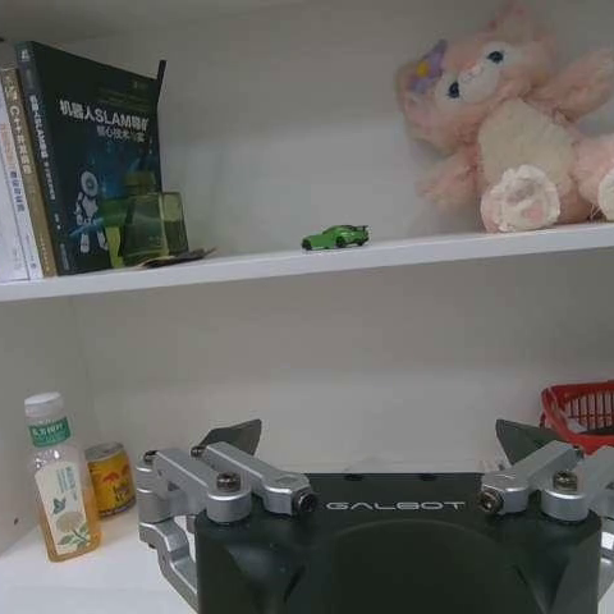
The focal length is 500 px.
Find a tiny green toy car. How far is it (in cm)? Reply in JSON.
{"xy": [335, 237], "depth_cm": 54.2}
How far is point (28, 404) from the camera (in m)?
0.595
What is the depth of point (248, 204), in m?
0.730
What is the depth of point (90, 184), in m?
0.612
